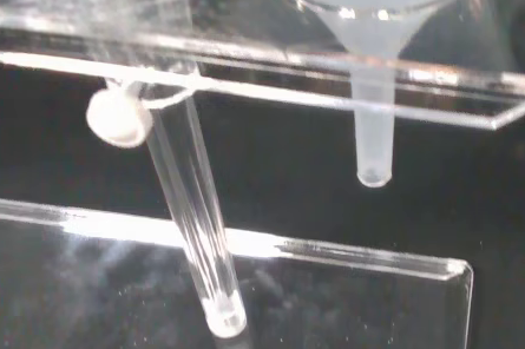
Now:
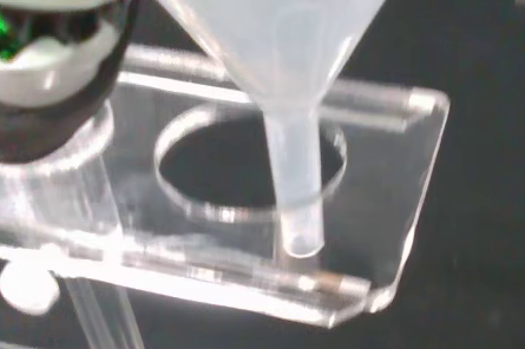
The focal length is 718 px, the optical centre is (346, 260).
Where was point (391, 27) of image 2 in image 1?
out of view
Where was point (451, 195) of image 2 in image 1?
hidden
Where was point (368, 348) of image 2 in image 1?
[418, 185]
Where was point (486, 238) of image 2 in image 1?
hidden
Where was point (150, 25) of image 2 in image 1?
out of view
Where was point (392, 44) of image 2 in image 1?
out of view
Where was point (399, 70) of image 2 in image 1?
out of view
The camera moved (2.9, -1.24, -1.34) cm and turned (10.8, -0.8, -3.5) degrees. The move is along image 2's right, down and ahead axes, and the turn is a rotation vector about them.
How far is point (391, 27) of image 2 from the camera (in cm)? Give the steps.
Match in image 1: out of view, so can't triangulate
Depth ≈ 61.2 cm
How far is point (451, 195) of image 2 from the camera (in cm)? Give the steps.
Match in image 1: hidden, so can't triangulate
Depth ≈ 45.0 cm
